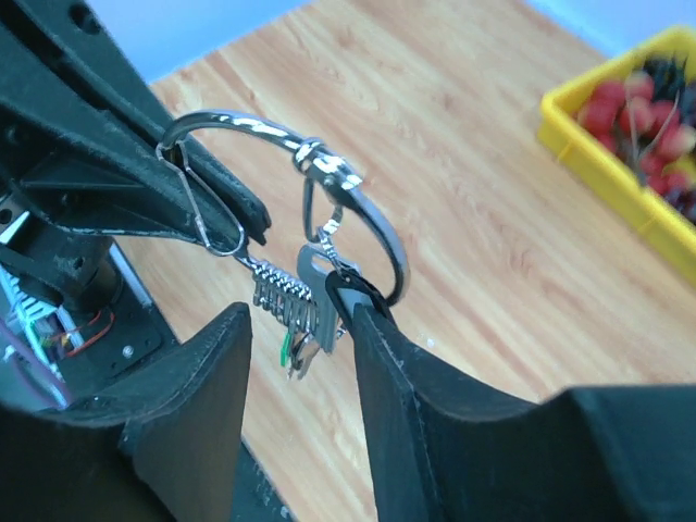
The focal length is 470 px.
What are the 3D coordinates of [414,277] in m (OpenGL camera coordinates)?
(0.074, -0.019, -0.535)

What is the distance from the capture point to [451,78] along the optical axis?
66.9 centimetres

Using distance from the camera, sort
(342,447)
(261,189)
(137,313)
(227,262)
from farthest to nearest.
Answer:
(261,189)
(227,262)
(137,313)
(342,447)

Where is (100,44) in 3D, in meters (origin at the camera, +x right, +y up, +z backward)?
(-0.072, 0.064, -0.129)

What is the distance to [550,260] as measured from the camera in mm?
552

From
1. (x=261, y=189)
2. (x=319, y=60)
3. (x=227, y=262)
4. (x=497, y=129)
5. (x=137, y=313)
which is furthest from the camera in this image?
(x=319, y=60)

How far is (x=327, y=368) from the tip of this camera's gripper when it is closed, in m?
0.350

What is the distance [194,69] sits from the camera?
66.0cm

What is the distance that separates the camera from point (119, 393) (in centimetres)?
7.6

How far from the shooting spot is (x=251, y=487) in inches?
16.98

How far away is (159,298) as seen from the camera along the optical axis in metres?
0.507

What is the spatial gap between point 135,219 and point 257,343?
34.8 cm

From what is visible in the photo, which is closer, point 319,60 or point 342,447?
point 342,447

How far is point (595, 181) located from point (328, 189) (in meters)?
0.562

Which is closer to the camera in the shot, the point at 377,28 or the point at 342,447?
the point at 342,447

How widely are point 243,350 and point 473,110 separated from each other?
0.600 meters

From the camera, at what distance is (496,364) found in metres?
0.497

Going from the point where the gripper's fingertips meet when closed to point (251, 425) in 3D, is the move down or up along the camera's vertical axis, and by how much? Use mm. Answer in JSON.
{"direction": "down", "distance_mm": 146}

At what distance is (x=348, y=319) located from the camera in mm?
147

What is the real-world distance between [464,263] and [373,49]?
359 millimetres

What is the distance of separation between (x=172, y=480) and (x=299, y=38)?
731mm

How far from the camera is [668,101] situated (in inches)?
23.92

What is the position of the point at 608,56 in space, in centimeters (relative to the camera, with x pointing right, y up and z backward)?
(37.5, 29.7, -70.5)

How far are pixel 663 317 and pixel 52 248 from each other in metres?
0.613

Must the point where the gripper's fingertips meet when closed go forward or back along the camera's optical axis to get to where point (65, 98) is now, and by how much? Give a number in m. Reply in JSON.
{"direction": "back", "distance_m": 0.027}

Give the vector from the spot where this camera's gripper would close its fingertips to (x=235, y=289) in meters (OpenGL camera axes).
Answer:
(-0.108, -0.015, -0.368)

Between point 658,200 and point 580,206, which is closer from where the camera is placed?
point 658,200
